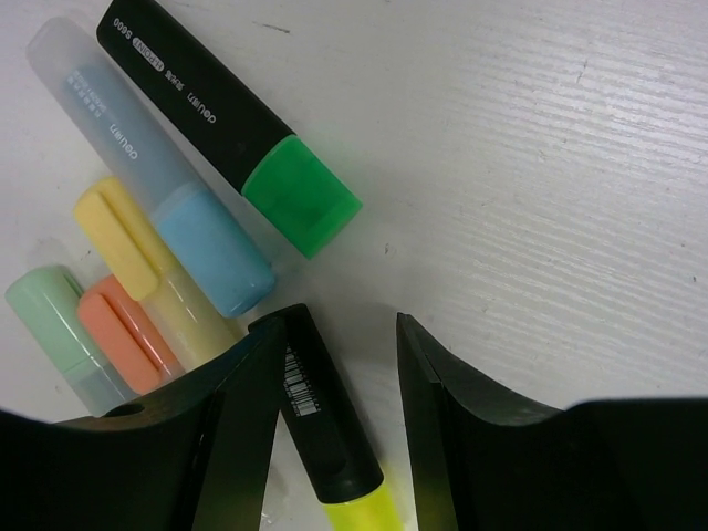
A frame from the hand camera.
<question>Between point (405, 332) and point (232, 395), which is at greater depth? Reply in plain English.</question>
<answer>Of the two, point (405, 332) and point (232, 395), the farther is point (405, 332).</answer>
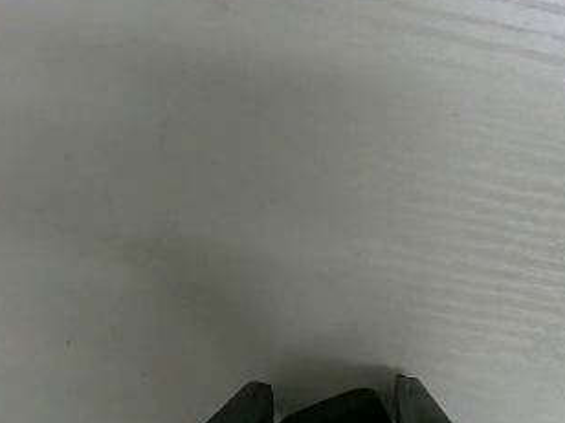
<question>Between point (547, 24) and point (197, 409), which is at greater depth? Reply in plain English.</question>
<answer>Of the two, point (547, 24) and point (197, 409), the farther is point (197, 409).</answer>
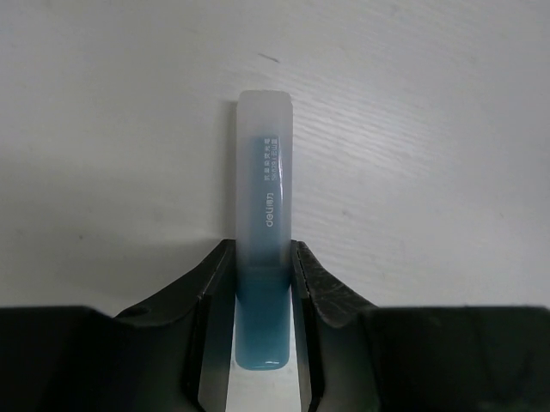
<question>Between point (436, 155) and point (265, 77), which is at greater depth? Reply in plain English.</question>
<answer>Of the two, point (436, 155) and point (265, 77), the farther is point (436, 155).</answer>
